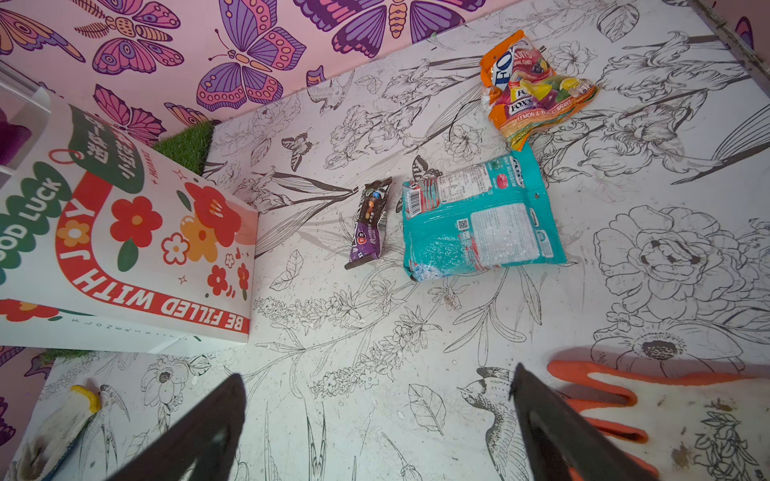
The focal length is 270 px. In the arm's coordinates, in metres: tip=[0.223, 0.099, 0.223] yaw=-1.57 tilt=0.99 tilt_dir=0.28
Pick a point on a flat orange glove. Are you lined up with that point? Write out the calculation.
Flat orange glove: pixel (682, 409)
Spot straight below the gripper: (461, 387)
Error right in the picture ≈ 0.159 m
Error up in the picture ≈ -0.011 m
Picture right, in the arm's axes = (cos(yaw), sin(yaw)) = (cos(-1.57), sin(-1.57)) = (0.001, -1.000)
Picture up, in the arm's axes = (-sin(yaw), cos(yaw)) = (1.000, 0.001)
Move = error right × picture right + error up × picture up = 0.159 × (0.001, -1.000) + (-0.011) × (1.000, 0.001) = (-0.011, -0.159) m
Goal = tip + move = (0.223, 0.099) + (-0.011, -0.159) = (0.212, -0.060) m
Length of the move = √((-0.011)² + (-0.159)²) = 0.159 m
Lined up (within 0.02 m)? 0.159 ≥ 0.02, so no
